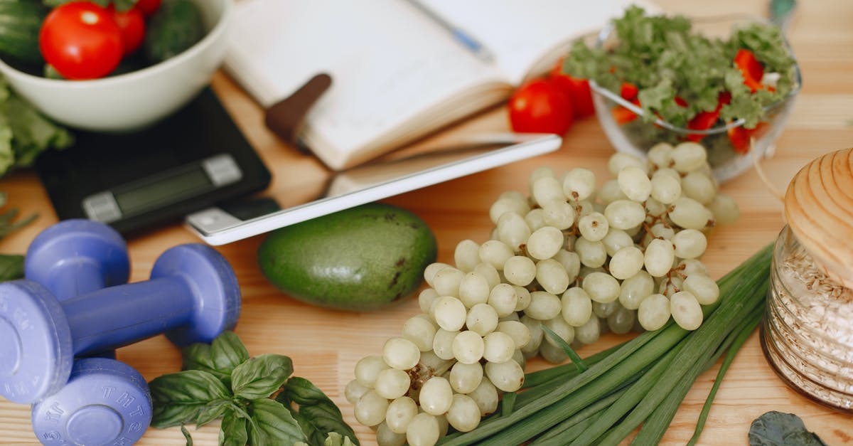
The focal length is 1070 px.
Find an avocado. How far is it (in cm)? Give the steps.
Position in the image: (350, 256)
Opposite edges: (259, 264), (436, 247)
Apparent size = sqrt((436 - 259)^2 + (264 - 247)^2) = 178 px
Actual size ≈ 10.9 cm
Distance from the camera = focal length * actual size / apparent size = 1070 * 10.9 / 178 = 65.5 cm
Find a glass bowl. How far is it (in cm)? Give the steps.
Position in the image: (714, 135)
Opposite edges: (596, 107), (785, 119)
Apparent size = sqrt((785 - 596)^2 + (119 - 107)^2) = 189 px
Actual size ≈ 13.0 cm
Distance from the camera = focal length * actual size / apparent size = 1070 * 13.0 / 189 = 73.6 cm
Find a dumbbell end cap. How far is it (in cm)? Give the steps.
Position in the image: (77, 250)
Opposite edges: (26, 251), (126, 251)
Apparent size = 126 - 26 = 100 px
Actual size ≈ 5.9 cm
Distance from the camera = focal length * actual size / apparent size = 1070 * 5.9 / 100 = 63.1 cm
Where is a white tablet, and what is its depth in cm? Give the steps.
Position in the image: (369, 185)
Opposite edges: (192, 230), (556, 136)
Apparent size = sqrt((556 - 192)^2 + (230 - 136)^2) = 376 px
Actual size ≈ 23.4 cm
Distance from the camera = focal length * actual size / apparent size = 1070 * 23.4 / 376 = 66.6 cm
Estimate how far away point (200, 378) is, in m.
0.602
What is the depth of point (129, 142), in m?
0.774
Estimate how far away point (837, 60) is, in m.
0.860
